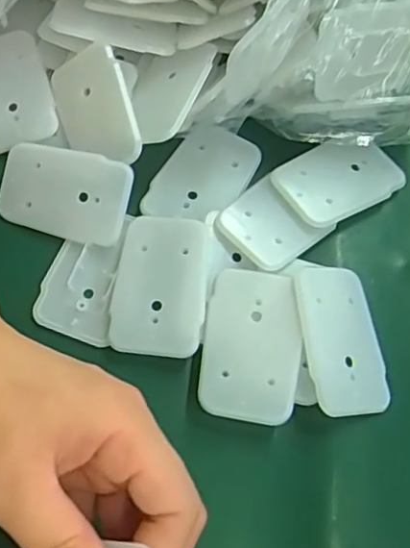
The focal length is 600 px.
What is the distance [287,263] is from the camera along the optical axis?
29.5 cm

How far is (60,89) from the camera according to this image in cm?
31.8

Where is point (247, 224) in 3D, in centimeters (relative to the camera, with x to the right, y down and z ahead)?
(2.1, -2.5, 30.1)

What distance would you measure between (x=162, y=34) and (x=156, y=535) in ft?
0.792

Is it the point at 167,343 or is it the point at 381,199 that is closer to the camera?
the point at 167,343

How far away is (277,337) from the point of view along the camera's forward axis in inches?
11.01

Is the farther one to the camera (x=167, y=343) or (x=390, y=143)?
(x=390, y=143)

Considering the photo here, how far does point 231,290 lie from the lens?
290mm

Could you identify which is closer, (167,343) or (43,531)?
(43,531)

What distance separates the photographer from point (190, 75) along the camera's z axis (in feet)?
0.999

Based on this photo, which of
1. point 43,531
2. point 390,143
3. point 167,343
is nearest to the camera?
point 43,531

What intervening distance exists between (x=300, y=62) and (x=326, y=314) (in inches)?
4.72

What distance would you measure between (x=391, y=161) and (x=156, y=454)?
0.201m

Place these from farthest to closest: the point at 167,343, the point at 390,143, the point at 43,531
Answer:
the point at 390,143 > the point at 167,343 > the point at 43,531

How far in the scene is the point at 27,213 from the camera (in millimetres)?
306

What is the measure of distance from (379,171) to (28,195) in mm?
185

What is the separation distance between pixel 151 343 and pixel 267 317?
0.056 metres

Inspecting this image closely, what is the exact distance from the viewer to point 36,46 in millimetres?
322

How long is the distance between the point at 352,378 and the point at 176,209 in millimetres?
118

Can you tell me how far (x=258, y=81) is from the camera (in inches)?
11.18

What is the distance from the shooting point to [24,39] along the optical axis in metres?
0.323

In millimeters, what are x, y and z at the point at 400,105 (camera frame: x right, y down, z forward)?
(99, -86, 303)

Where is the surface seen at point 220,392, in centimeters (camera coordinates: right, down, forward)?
(0.7, 5.2, 27.2)
